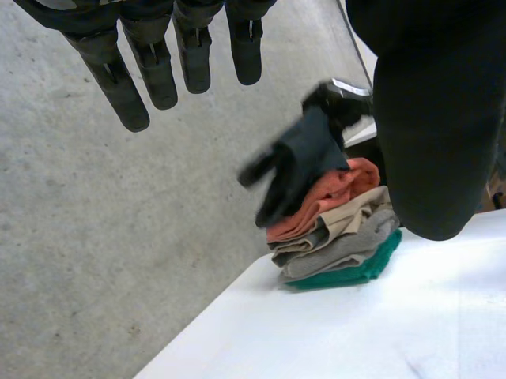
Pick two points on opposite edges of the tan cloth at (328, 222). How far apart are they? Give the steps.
True span ~ 4.9 cm
Edges: (324, 212), (336, 238)
Span in pixels = sqrt((336 - 324)**2 + (238 - 212)**2) = 29 px
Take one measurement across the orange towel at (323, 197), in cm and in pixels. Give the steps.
True span ~ 25.1 cm
Edges: (266, 235), (374, 164)
Span in pixels = sqrt((374 - 266)**2 + (235 - 164)**2) = 129 px
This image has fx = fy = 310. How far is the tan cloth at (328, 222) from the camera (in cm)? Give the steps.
Distance = focal length * true span / span in pixels = 310 * 4.9 / 29 = 52.4 cm
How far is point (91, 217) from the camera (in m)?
0.614
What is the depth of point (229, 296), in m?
0.764
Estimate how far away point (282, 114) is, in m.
1.300
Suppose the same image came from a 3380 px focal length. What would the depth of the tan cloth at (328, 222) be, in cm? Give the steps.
Distance = focal length * true span / span in pixels = 3380 * 4.9 / 29 = 571.1 cm
